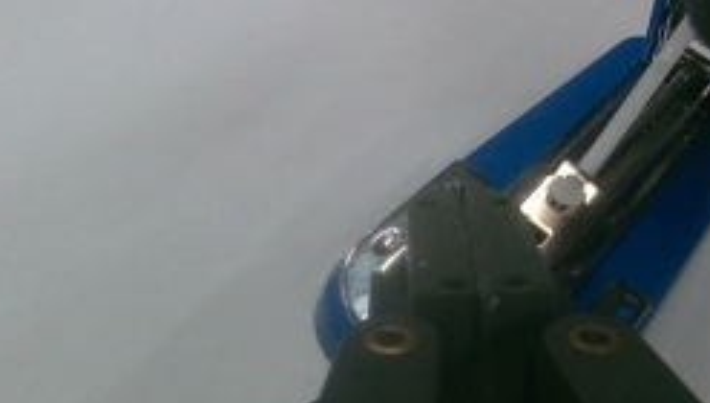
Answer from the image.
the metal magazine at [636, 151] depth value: 13.1 centimetres.
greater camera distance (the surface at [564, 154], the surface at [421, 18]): The surface at [421, 18].
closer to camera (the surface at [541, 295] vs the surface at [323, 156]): The surface at [541, 295].
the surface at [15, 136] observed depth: 16.3 centimetres.
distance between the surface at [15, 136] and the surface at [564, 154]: 13.4 centimetres.
